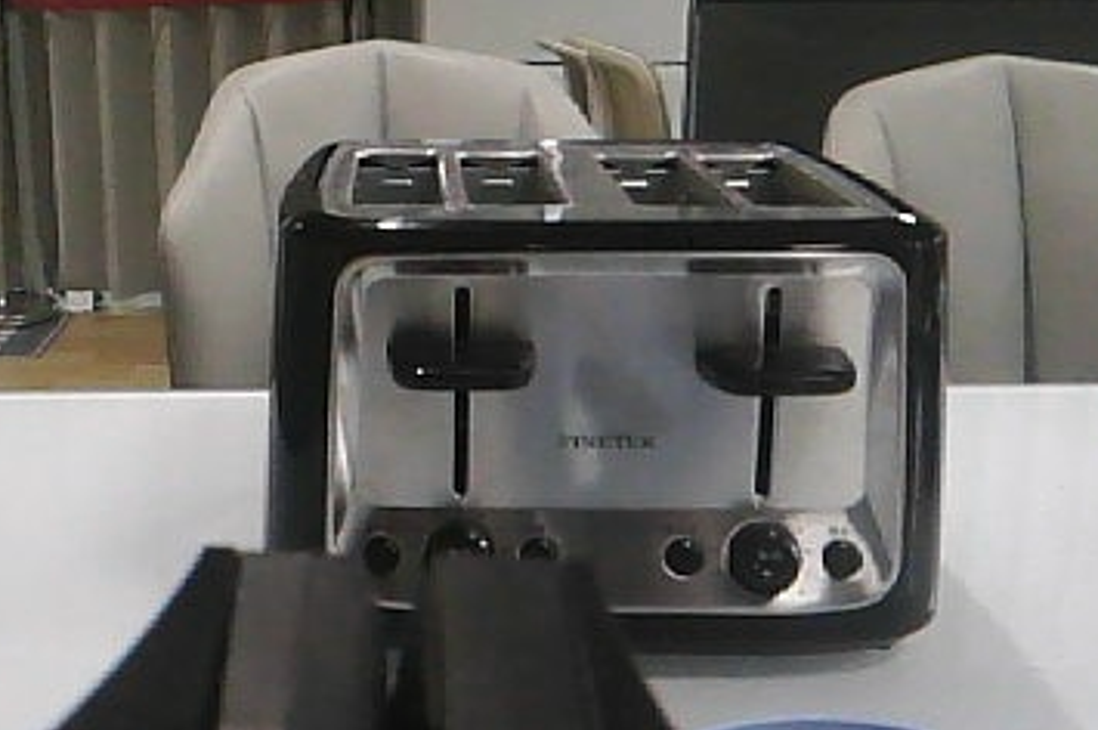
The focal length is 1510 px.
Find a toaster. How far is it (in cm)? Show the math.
Location: (647, 363)
Edge pixels: (273, 385), (938, 402)
Size in pixels = √((938 - 273)² + (402 - 385)²) = 665 px
Real size ≈ 24.8 cm
Depth = focal length · real size / size in pixels = 1510 · 24.8 / 665 = 56.3 cm
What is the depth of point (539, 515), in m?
0.577
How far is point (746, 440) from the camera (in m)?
0.569
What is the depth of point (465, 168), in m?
0.686
